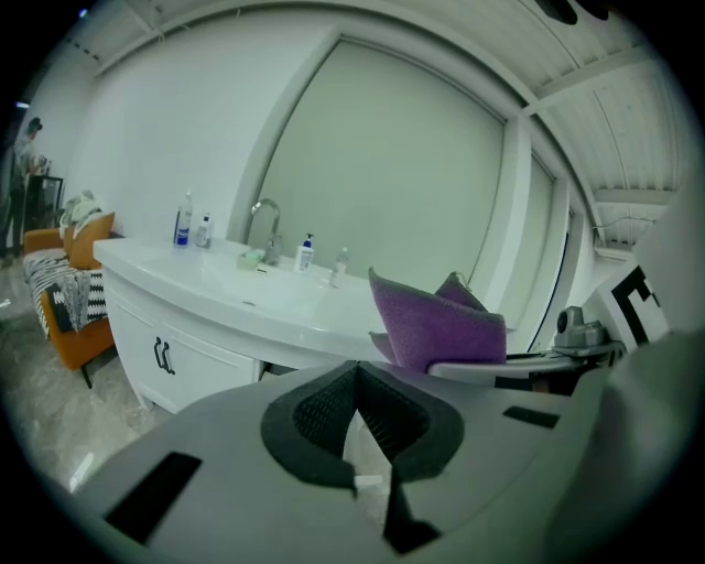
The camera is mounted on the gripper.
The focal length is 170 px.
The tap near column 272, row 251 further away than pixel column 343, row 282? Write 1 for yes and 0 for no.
0
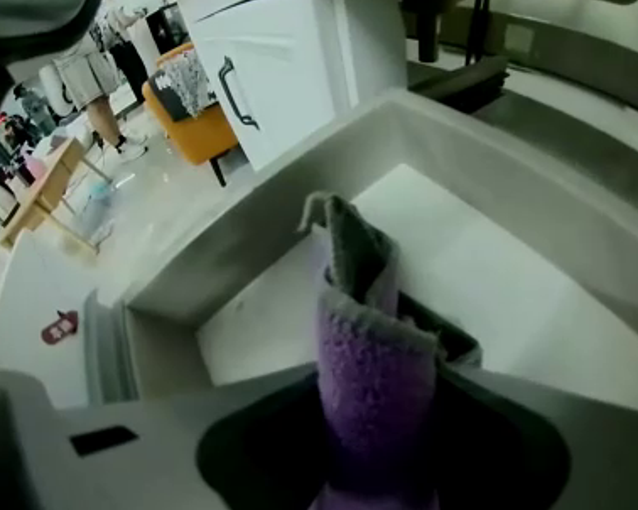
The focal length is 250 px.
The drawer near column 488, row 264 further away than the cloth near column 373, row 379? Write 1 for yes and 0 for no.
1
